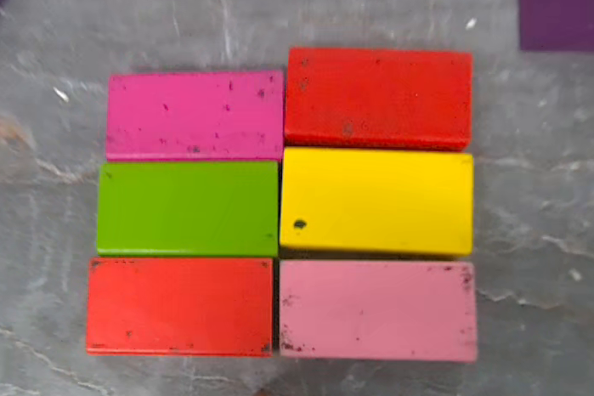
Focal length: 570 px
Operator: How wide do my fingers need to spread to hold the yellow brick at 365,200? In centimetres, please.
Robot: 3.0 cm
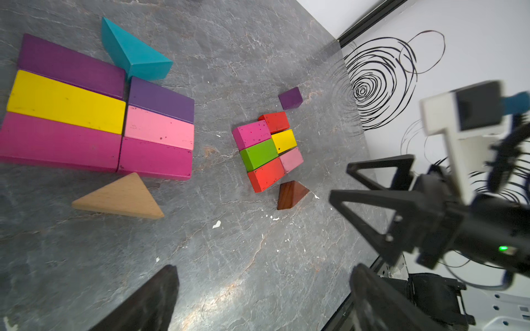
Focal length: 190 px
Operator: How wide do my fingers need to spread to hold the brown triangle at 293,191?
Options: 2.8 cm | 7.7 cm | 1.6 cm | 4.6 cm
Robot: 4.6 cm
